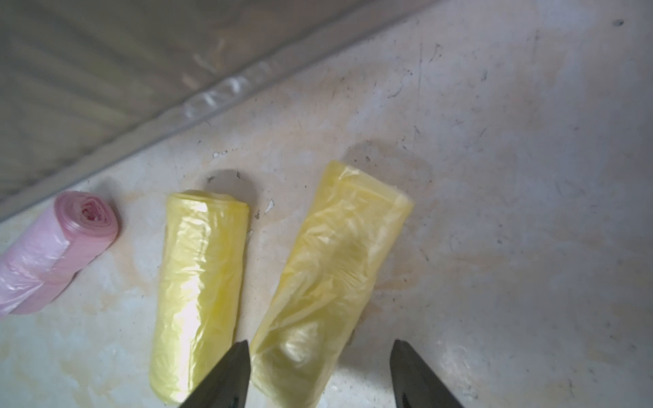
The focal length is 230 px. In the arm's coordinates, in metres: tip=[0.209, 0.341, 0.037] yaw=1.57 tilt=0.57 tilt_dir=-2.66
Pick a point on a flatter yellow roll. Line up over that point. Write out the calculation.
Flatter yellow roll: at (332, 279)
Where the gripper would land: (323, 346)
Gap right in the picture ≈ 0.005 m
Gap up in the picture ≈ 0.026 m
Picture right, in the arm's axes = (cos(yaw), sin(yaw)) = (cos(1.57), sin(1.57)) = (0.001, 1.000)
Picture up, in the arm's axes = (-sin(yaw), cos(yaw)) = (-1.000, 0.001)
Move = gap right × picture right + gap up × picture up = 0.005 × (0.001, 1.000) + 0.026 × (-1.000, 0.001) = (-0.026, 0.005) m
Target = tip + move = (0.209, 0.341) + (-0.026, 0.005) = (0.183, 0.346) m
Distance to move = √((-0.026)² + 0.005²) = 0.026 m
Already lined up (within 0.02 m)? 0.026 ≥ 0.02, so no
